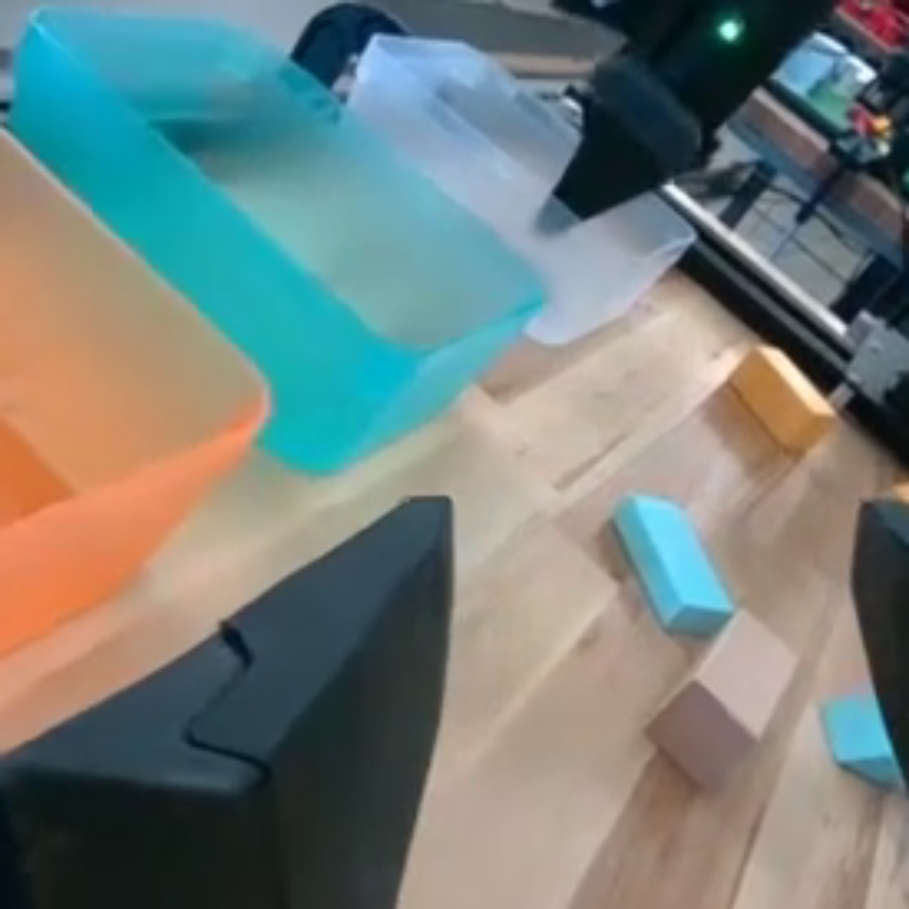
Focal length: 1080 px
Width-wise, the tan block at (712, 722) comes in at 31 millimetres.
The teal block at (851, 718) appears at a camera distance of 431 millimetres.
